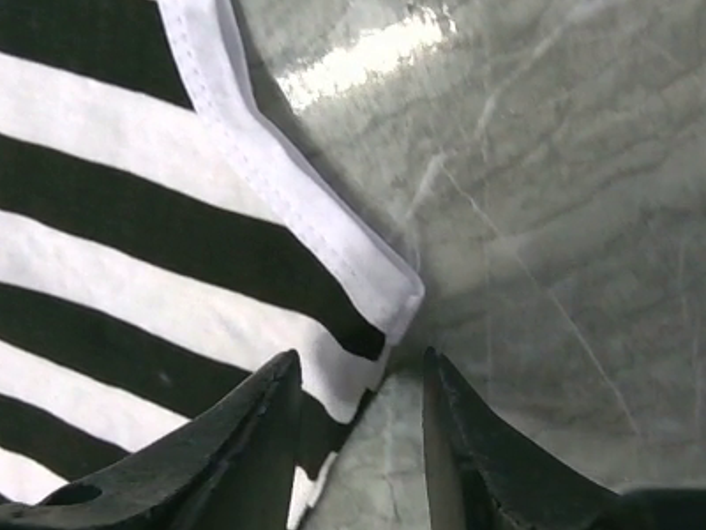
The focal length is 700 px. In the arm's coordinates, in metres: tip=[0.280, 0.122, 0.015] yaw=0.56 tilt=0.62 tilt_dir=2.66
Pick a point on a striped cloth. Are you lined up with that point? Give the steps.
Striped cloth: at (50, 262)
Where the gripper would land if it went straight down: (371, 359)
Error right in the image ≈ -0.087 m
Error up in the image ≈ 0.014 m
Image right, in the arm's axes = (cos(yaw), sin(yaw)) = (cos(0.56), sin(0.56)) = (0.847, 0.531)
Image up, in the arm's axes = (-sin(yaw), cos(yaw)) = (-0.531, 0.847)
Move = error right × image right + error up × image up = -0.087 × (0.847, 0.531) + 0.014 × (-0.531, 0.847) = (-0.081, -0.034) m
Target = tip + move = (0.280, 0.122) + (-0.081, -0.034) = (0.199, 0.088) m
Distance to move = √((-0.081)² + (-0.034)²) = 0.088 m
Lined up (within 0.02 m)? 0.088 ≥ 0.02, so no
